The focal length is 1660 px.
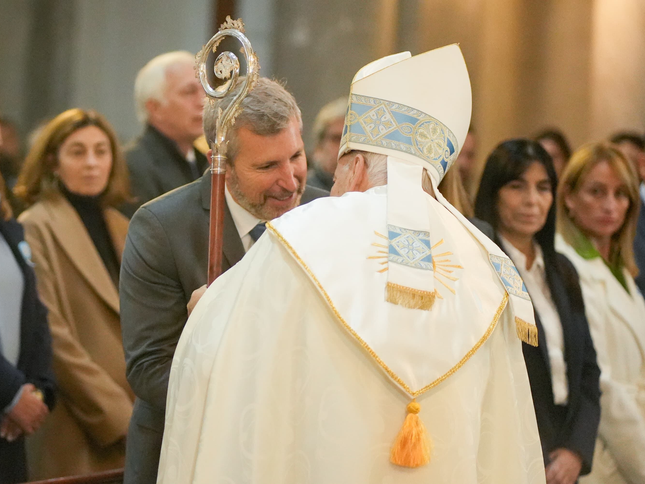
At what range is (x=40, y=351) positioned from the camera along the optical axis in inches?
274

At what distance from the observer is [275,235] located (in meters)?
3.99

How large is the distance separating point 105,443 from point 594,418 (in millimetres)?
2197

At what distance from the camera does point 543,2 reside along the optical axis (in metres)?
14.0

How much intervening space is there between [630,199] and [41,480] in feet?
11.1

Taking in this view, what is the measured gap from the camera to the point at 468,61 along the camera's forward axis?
524 inches

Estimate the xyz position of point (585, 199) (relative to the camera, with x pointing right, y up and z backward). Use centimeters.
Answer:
(132, 21, -831)

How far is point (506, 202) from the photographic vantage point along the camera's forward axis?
734 cm

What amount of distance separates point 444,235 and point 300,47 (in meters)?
7.45

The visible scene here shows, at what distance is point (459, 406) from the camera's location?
3943mm

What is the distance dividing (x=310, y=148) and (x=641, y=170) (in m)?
2.21

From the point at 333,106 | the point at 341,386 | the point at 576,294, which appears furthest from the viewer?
the point at 333,106

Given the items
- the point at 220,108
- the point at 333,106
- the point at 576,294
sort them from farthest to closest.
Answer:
the point at 333,106 > the point at 576,294 > the point at 220,108

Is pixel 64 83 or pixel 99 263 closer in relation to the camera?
pixel 99 263

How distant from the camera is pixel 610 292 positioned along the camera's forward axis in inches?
311

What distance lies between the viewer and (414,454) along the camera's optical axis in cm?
371

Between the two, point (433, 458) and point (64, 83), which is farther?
point (64, 83)

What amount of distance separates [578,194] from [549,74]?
592 cm

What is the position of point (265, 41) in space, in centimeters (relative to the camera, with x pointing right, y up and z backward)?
(-39, 137, -1139)

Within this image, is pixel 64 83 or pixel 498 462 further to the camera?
pixel 64 83

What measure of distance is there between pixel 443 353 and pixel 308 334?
1.05ft

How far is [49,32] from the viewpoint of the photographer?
9304mm

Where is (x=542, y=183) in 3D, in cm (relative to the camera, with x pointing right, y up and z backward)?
(99, 26, -743)
